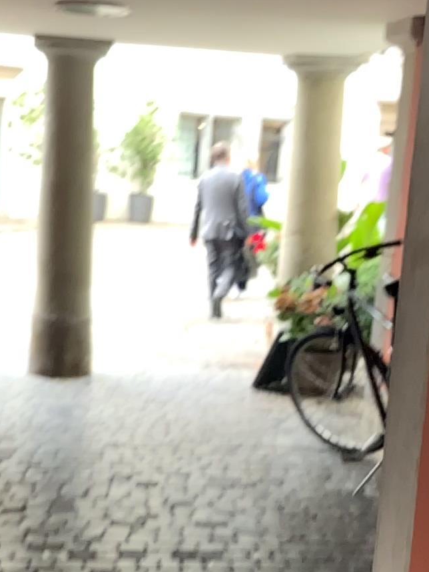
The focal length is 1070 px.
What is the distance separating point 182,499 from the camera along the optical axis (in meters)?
4.44

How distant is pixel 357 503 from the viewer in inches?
177

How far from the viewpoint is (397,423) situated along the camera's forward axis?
1.77m

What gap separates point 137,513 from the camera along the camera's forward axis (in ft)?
13.9
